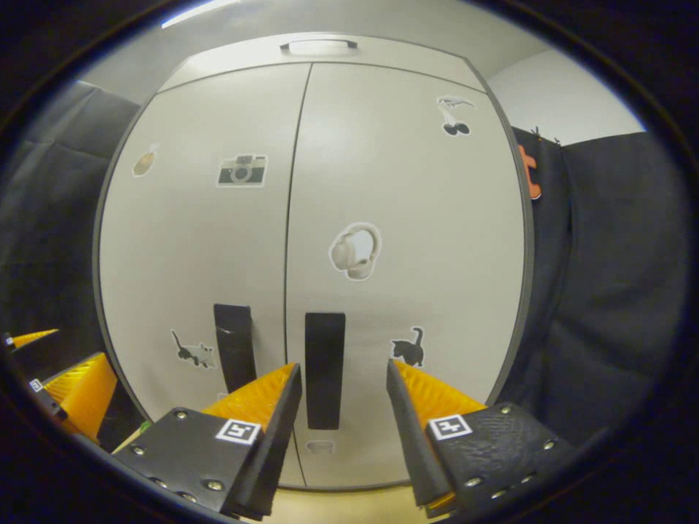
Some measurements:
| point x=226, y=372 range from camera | 14.6 cm |
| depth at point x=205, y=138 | 14.0 cm |
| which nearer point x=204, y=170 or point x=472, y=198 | point x=204, y=170 |
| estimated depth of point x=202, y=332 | 14.5 cm |
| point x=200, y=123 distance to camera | 13.9 cm |
